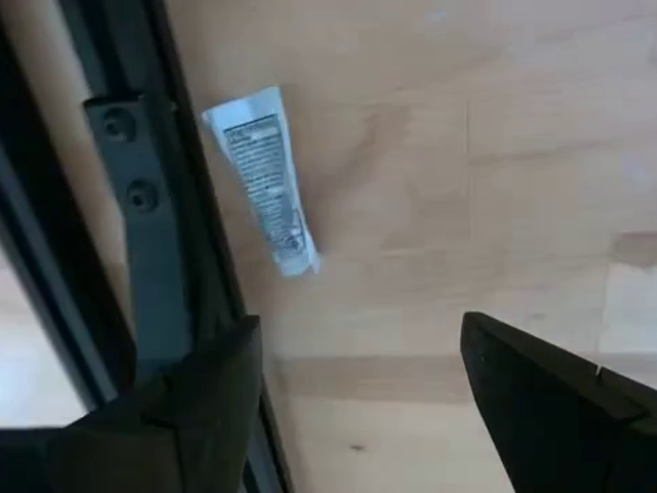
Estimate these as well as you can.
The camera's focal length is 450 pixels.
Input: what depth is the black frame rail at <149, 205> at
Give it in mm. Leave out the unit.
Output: 124
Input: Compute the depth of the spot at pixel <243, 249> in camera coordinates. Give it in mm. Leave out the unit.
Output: 159
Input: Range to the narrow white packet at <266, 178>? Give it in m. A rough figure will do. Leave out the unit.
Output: 0.14
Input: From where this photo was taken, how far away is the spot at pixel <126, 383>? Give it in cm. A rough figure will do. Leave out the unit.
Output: 18
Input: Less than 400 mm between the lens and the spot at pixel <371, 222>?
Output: Yes
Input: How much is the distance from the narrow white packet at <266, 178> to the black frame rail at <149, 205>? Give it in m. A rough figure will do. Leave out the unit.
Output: 0.04
